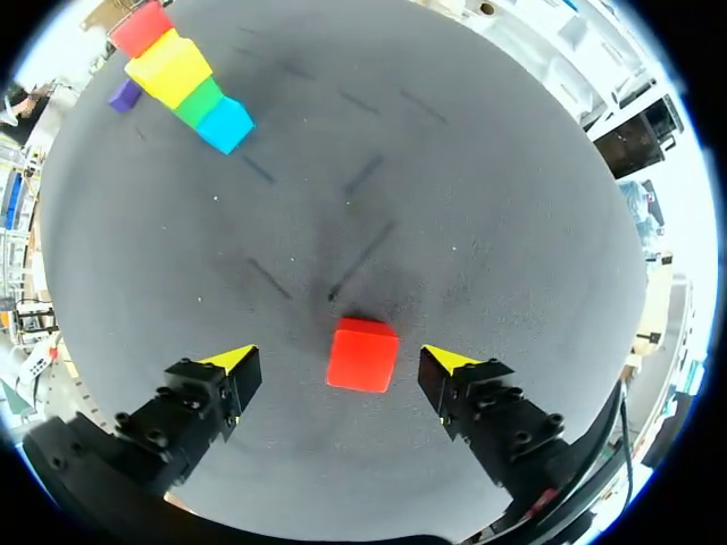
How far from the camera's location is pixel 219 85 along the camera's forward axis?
0.484 feet

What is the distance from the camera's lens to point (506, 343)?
0.440ft

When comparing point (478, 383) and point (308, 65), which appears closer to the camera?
point (478, 383)

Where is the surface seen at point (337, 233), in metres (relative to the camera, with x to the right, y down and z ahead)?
(-0.006, -0.018, 0.139)

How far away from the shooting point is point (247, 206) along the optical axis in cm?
14.1

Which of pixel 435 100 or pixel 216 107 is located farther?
pixel 435 100

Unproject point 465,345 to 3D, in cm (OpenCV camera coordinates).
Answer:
(7.5, 5.2, 13.5)

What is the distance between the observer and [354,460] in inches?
5.21

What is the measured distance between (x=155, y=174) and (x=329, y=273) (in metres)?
0.17

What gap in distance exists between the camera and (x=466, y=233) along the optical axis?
0.452 ft

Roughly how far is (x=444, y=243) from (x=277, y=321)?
0.11 m

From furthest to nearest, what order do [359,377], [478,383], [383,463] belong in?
[383,463]
[359,377]
[478,383]

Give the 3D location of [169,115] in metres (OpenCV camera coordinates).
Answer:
(-0.171, -0.143, 0.148)

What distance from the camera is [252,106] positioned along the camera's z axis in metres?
0.14

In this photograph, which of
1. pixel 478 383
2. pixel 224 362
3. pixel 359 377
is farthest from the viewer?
pixel 359 377

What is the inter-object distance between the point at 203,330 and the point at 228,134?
0.13 m

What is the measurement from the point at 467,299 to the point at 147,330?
0.24 m

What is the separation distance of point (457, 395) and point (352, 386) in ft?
0.17

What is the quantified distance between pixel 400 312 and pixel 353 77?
0.575 feet

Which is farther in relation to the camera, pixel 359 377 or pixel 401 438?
pixel 401 438

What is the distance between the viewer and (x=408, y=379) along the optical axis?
135mm

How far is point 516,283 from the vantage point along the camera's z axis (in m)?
0.14

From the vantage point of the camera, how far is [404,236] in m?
0.14
